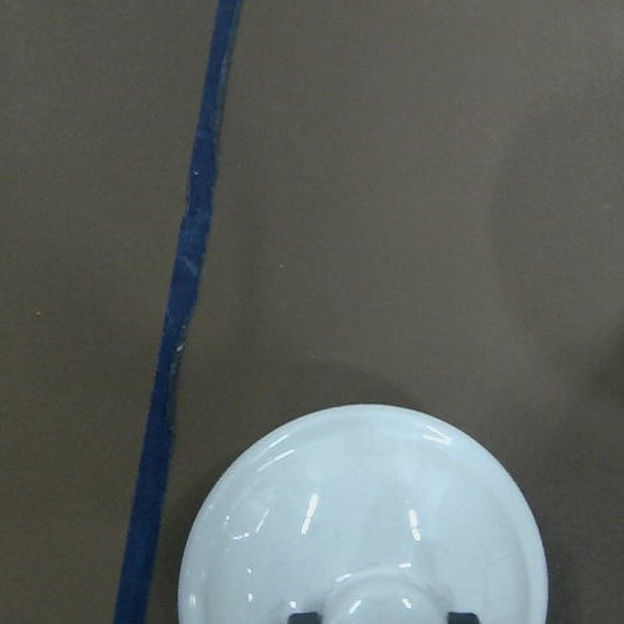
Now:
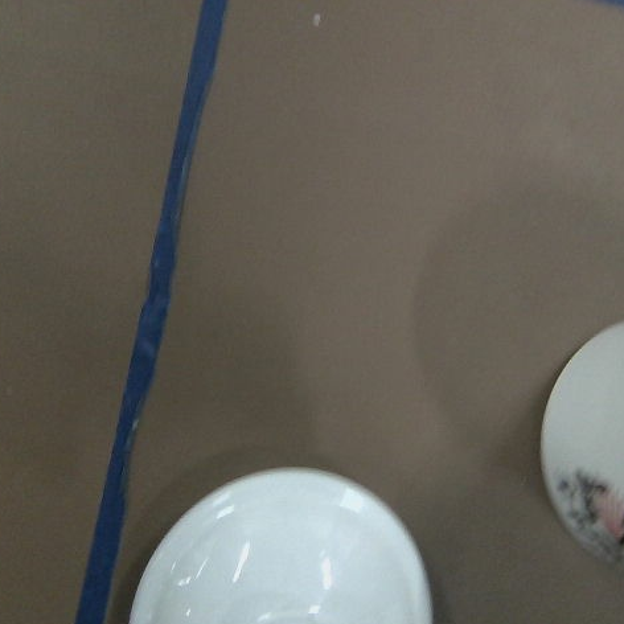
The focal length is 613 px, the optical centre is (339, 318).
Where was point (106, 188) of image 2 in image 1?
[138, 83]
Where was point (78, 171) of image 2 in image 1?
[107, 65]
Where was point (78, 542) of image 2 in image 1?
[122, 480]
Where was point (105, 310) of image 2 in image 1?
[142, 221]
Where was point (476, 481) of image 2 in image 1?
[569, 412]
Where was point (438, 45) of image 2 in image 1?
out of view
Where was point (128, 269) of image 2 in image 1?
[167, 174]
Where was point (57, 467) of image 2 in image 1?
[96, 397]
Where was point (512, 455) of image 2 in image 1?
[610, 381]
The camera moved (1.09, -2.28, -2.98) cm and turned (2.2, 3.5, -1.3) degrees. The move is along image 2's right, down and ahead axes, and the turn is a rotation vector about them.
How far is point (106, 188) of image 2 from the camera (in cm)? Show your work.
Match in image 1: (138, 83)
Lens distortion: small
Without the rotation = (138, 83) rotated by (-2.2, -3.5, 1.3) degrees = (104, 100)
Parallax in y = 100 - 188 = -88 px
Pixels from centre = 100 - 318 = -218 px
Depth = (focal length * move down - pixels from centre * move ahead) / parallax = (613 * (-2.28) - (-218) * (-2.98)) / (-88) = (-1397.64 - 649.64) / (-88) = -2047.28 / (-88) = 23.3 cm
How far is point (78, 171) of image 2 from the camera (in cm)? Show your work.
Match in image 1: (107, 65)
Lens distortion: small
Without the rotation = (107, 65) rotated by (-2.2, -3.5, 1.3) degrees = (73, 81)
Parallax in y = 81 - 171 = -90 px
Pixels from centre = 81 - 318 = -237 px
Depth = (focal length * move down - pixels from centre * move ahead) / parallax = (613 * (-2.28) - (-237) * (-2.98)) / (-90) = (-1397.64 - 706.26) / (-90) = -2103.9 / (-90) = 23.4 cm
